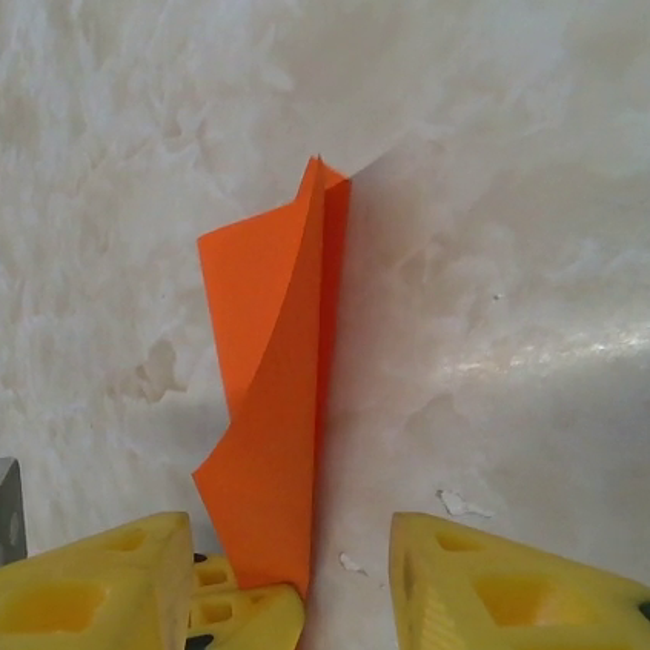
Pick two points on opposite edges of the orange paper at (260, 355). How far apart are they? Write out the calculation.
Physical span: about 12.8 cm
Endpoints: (238, 576), (275, 209)
Apparent span = sqrt((275 - 238)^2 + (576 - 209)^2) = 369 px
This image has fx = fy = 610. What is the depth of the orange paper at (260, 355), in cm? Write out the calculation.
Distance = focal length * physical span / apparent span = 610 * 12.8 / 369 = 21.2 cm
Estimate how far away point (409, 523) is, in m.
0.09
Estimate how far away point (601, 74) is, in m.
0.13
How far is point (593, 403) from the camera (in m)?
0.14
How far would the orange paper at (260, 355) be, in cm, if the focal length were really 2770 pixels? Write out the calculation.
Distance = focal length * physical span / apparent span = 2770 * 12.8 / 369 = 96.1 cm
